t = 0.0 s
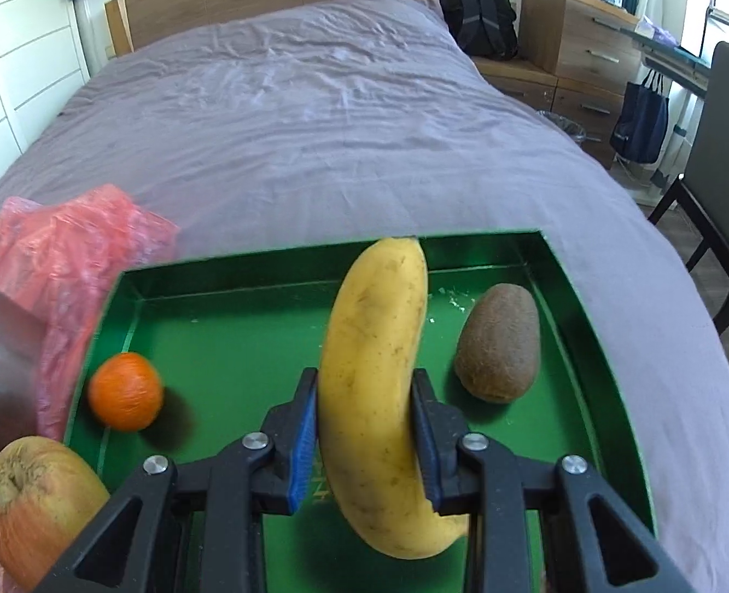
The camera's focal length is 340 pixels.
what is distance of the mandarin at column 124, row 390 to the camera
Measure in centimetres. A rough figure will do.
~14 centimetres
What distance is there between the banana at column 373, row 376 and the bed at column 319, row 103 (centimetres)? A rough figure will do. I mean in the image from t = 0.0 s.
~45 centimetres
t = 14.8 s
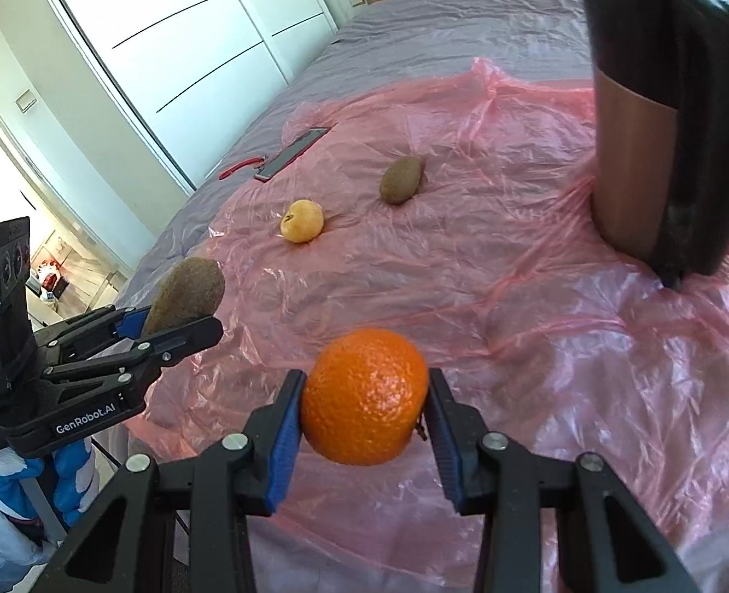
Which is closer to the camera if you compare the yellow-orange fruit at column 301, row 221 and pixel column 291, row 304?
pixel column 291, row 304
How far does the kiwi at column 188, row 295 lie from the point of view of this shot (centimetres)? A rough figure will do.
~17 centimetres
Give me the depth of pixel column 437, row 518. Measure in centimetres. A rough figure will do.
~16 centimetres
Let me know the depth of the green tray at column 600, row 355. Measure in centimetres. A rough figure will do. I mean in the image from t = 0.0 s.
~14 centimetres
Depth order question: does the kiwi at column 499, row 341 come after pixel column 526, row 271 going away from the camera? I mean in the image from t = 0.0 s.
no
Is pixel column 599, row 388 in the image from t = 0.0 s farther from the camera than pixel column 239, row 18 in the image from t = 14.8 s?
no
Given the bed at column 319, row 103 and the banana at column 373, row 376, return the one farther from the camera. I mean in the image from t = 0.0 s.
the bed
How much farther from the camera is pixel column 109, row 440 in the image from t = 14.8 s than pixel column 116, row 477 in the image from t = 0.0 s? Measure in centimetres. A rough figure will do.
18 centimetres
